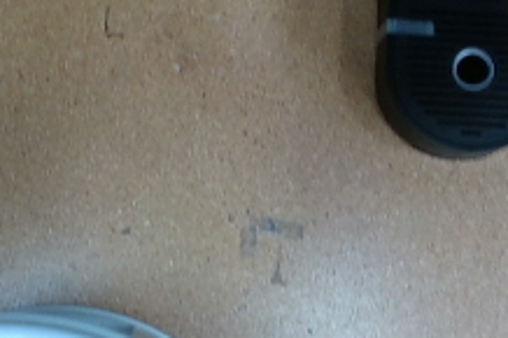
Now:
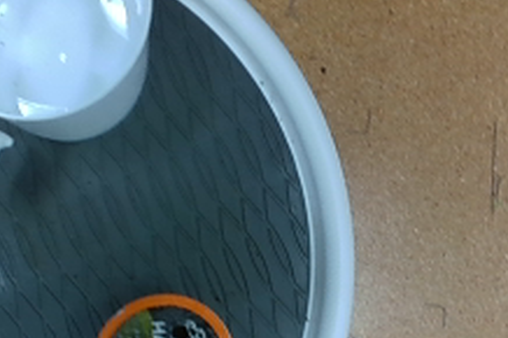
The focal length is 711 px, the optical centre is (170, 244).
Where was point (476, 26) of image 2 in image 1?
[452, 285]
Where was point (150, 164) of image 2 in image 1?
out of view
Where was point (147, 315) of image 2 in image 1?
out of view
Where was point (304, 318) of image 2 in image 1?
out of view
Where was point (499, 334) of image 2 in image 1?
out of view
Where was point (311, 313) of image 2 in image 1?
out of view
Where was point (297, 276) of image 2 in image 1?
out of view
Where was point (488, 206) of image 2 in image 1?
out of view
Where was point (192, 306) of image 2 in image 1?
out of view
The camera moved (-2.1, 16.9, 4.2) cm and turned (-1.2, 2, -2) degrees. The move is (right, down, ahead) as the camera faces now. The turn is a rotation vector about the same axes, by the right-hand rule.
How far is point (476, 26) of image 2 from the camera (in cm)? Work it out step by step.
In image 1: (452, 285)
Lens distortion: small
Corrected for the turn = (452, 285) rotated by (1.2, -2, 2) degrees = (422, 279)
Disparity in y = 279 − 26 = 253 px
Pixels from centre = 279 − 244 = 35 px
Depth = (focal length × move down − pixels from centre × move ahead) / disparity = (711 × 16.9 − 35 × 4.2) / 253 = (12015.9 − 147) / 253 = 11868.9 / 253 = 46.9 cm
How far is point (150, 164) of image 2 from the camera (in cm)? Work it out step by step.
In image 1: out of view, so can't triangulate
Depth by eye ≈ 29.6 cm
